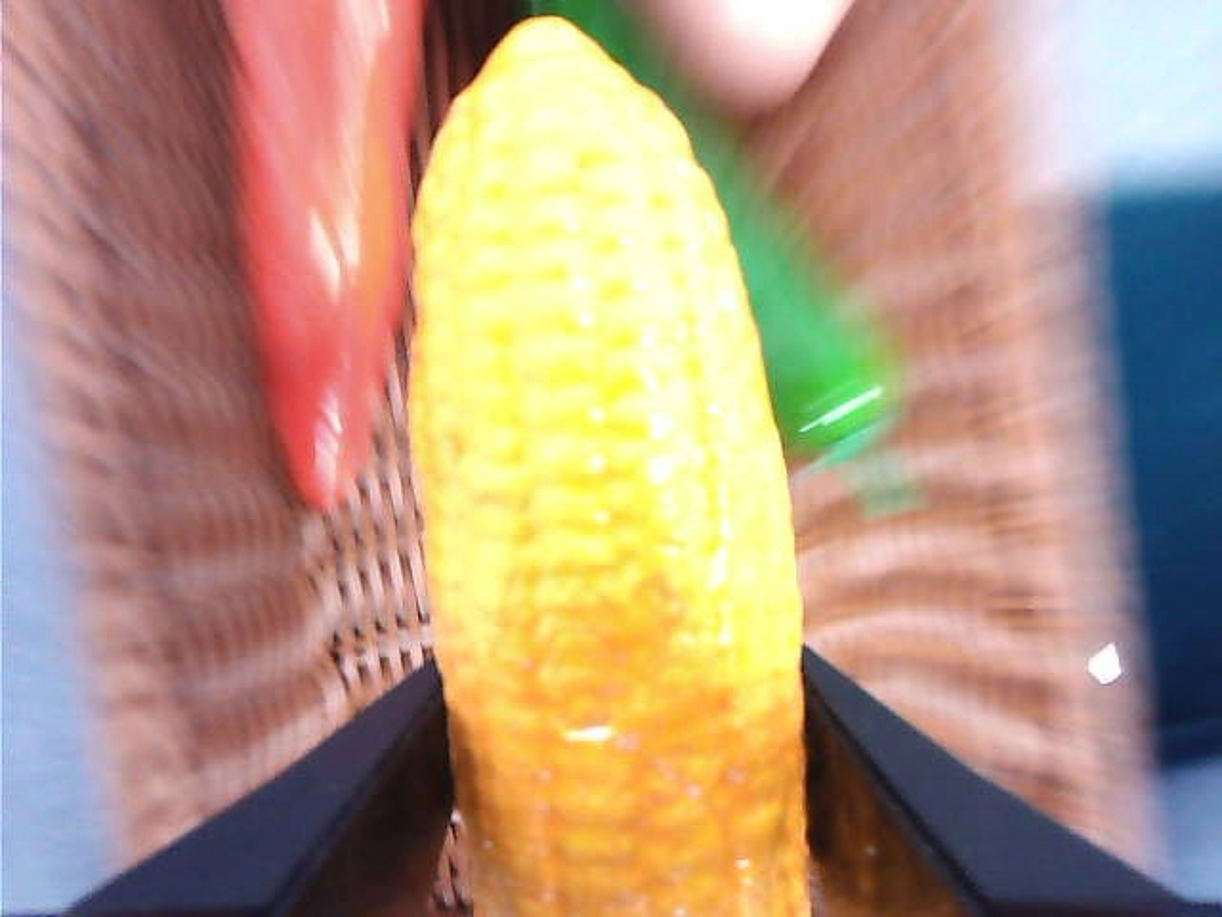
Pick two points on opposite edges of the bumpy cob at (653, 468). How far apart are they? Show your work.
Physical size: about 4.2 cm
Edges: (419, 494), (784, 454)
Size in pixels = sqrt((784 - 419)^2 + (494 - 454)^2) = 367 px
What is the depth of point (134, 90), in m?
0.172
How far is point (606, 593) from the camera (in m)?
0.083
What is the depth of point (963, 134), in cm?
19.1
